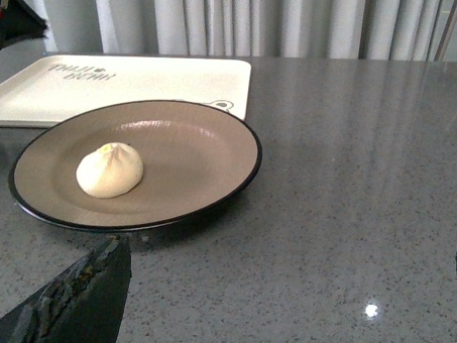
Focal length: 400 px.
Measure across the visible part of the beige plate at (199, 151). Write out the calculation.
True span ~ 21.8 cm
Edges: (11, 190), (259, 141)
Span in the image = sqrt((259 - 11)**2 + (190 - 141)**2) = 253 px
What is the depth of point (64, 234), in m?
0.347
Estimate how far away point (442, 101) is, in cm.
62.6
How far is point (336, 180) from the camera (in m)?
0.428
